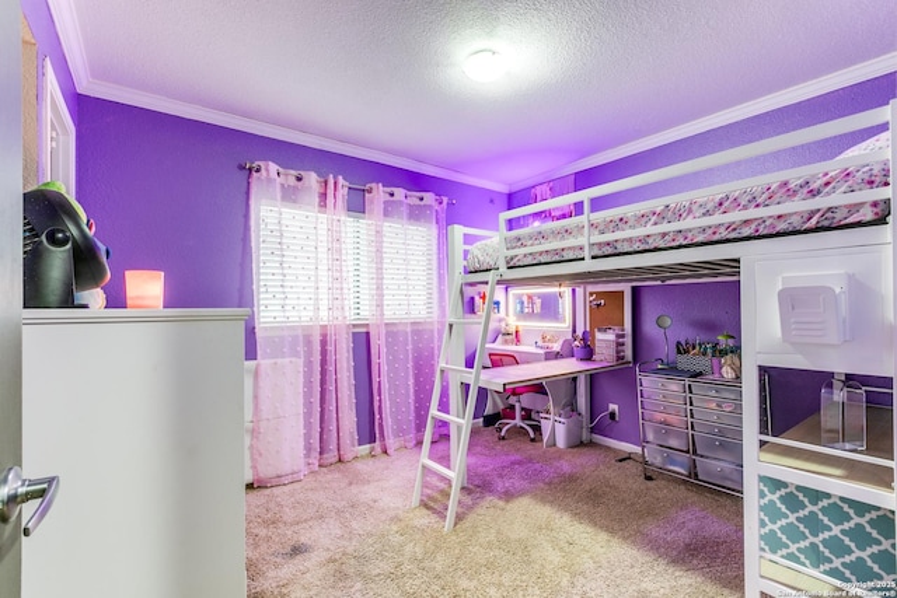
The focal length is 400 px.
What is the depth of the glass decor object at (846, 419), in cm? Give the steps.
Edge pixels: (843, 378), (843, 450)
Physical size ≈ 33.6 cm
Size in the image = 450 − 378 = 72 px
Distance = focal length × physical size / size in the image = 400 × 33.6 / 72 = 186.7 cm
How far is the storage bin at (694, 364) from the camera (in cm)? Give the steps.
Edge pixels: (675, 359), (712, 366)
Physical size ≈ 27.4 cm
Size in the image = √((712 − 675)² + (366 − 359)²) = 38 px
Distance = focal length × physical size / size in the image = 400 × 27.4 / 38 = 288.4 cm
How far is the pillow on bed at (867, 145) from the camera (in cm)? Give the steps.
Edge pixels: (837, 157), (889, 147)
Physical size ≈ 17.6 cm
Size in the image = √((889 − 837)² + (157 − 147)²) = 53 px
Distance = focal length × physical size / size in the image = 400 × 17.6 / 53 = 132.8 cm
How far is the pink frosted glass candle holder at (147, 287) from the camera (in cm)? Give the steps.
Edge pixels: (124, 289), (164, 289)
Physical size ≈ 17.7 cm
Size in the image = 164 − 124 = 40 px
Distance = focal length × physical size / size in the image = 400 × 17.7 / 40 = 177.0 cm
